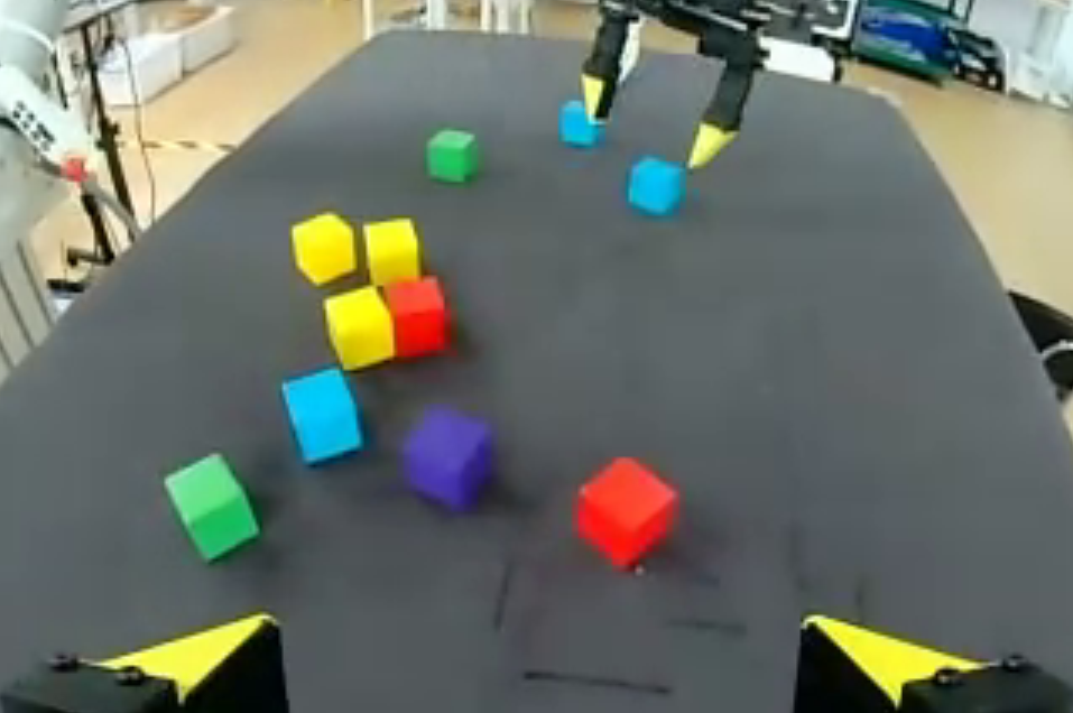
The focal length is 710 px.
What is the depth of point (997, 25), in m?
3.536
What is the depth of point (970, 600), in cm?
28.6
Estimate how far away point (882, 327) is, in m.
0.434
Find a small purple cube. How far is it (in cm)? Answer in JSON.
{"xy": [452, 445], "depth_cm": 30.7}
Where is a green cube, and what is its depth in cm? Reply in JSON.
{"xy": [203, 489], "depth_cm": 27.5}
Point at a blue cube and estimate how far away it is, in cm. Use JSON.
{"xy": [317, 401], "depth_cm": 32.1}
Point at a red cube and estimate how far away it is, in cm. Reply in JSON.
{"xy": [623, 512], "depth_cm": 29.0}
